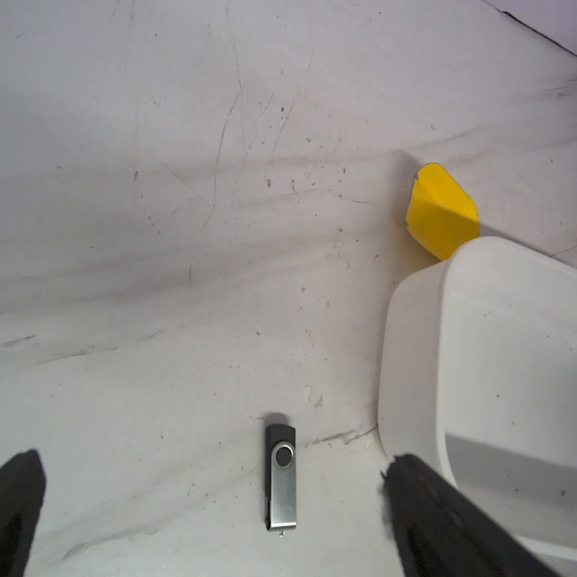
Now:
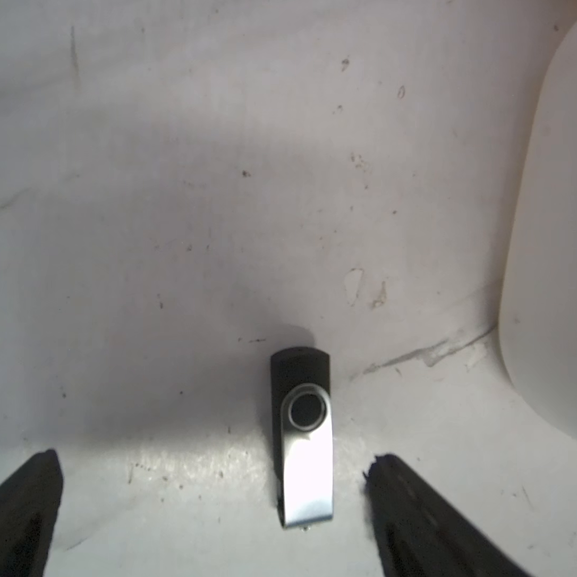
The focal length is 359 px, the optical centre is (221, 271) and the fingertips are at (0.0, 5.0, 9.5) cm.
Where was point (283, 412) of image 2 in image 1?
[272, 457]
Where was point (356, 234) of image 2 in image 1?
[308, 367]
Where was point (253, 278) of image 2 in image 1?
[259, 384]
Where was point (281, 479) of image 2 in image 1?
[269, 499]
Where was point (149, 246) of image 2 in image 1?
[212, 363]
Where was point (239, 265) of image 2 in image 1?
[252, 377]
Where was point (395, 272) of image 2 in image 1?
[327, 389]
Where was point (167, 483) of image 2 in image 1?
[207, 498]
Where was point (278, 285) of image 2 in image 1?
[270, 389]
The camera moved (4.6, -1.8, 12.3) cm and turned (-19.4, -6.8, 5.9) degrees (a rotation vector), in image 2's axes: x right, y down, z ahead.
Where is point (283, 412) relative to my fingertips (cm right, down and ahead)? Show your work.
Same point in image 1: (272, 457)
Lens distortion: small, but non-square pixels can throw off triangulation
Depth: about 11.2 cm
Right of the camera: about 2.0 cm
Down from the camera: about 4.1 cm
From the fingertips = (right, down, depth) - fingertips = (2.0, 4.1, 11.2) - (0.0, 5.0, 9.5) = (2.0, -0.9, 1.7) cm
Between the fingers? no
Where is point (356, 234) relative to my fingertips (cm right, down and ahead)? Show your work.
Same point in image 1: (308, 367)
Lens distortion: small
Corrected for the turn = (308, 367) rotated by (19.4, 6.8, -5.9) degrees = (355, 233)
Parallax in x = 355 - 356 = -1 px, too small to triangulate
Depth: about 12.0 cm
Right of the camera = (x - centre x) * depth / focal length = (356 - 221) * 12.0 / 359 = 4.5 cm
Down from the camera = (y - centre y) * depth / focal length = (234 - 271) * 12.0 / 359 = -1.2 cm
From the fingertips = (right, down, depth) - fingertips = (4.5, -1.2, 12.0) - (0.0, 5.0, 9.5) = (4.5, -6.2, 2.5) cm
Between the fingers? no
